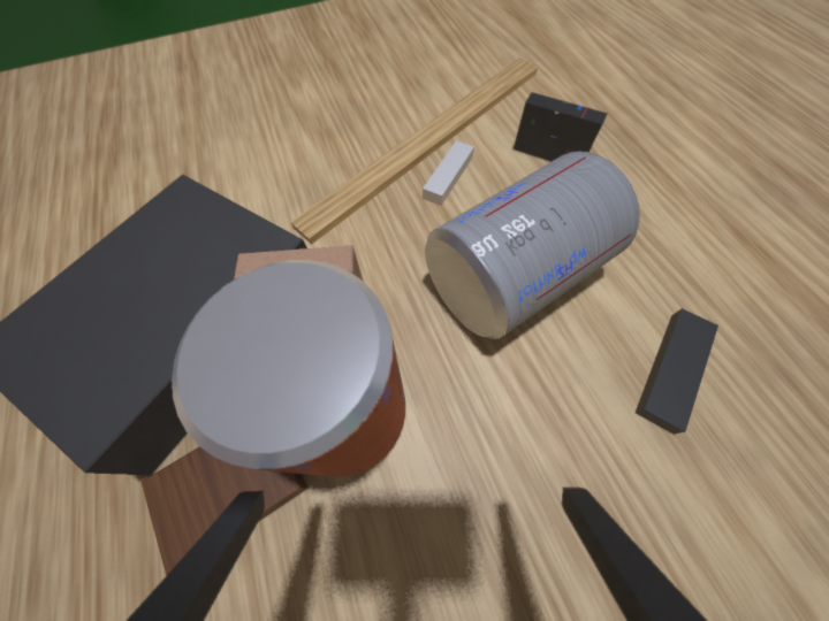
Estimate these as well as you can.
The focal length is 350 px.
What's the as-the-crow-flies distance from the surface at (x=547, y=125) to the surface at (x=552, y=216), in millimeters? 139 millimeters.
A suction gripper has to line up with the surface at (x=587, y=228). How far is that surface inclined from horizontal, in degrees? 37°.
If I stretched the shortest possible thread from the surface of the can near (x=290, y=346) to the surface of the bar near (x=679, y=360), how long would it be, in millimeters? 136 millimeters.
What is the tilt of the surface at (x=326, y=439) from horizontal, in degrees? 44°.
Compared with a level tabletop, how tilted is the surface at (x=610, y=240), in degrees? 62°.
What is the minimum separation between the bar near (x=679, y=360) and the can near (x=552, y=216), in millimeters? 53 millimeters.
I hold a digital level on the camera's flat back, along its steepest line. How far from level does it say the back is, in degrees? 26°.
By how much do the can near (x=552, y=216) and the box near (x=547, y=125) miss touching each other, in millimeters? 58 millimeters.
